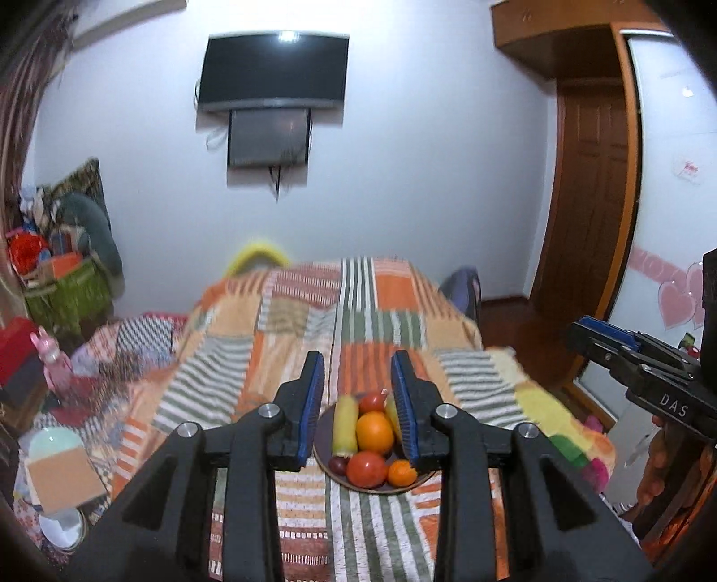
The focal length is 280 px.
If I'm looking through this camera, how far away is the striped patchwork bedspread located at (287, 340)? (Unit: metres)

Close to 0.558 metres.

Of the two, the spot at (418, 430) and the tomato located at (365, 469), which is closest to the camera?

The spot at (418, 430) is nearer the lens.

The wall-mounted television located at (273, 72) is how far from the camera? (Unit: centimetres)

Roughly 96.1 centimetres.

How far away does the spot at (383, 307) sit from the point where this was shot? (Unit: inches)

I'd say 27.6 inches.

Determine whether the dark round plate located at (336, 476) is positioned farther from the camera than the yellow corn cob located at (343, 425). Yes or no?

no

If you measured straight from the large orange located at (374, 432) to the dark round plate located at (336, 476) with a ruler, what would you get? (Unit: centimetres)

Straight line: 7.8 centimetres.

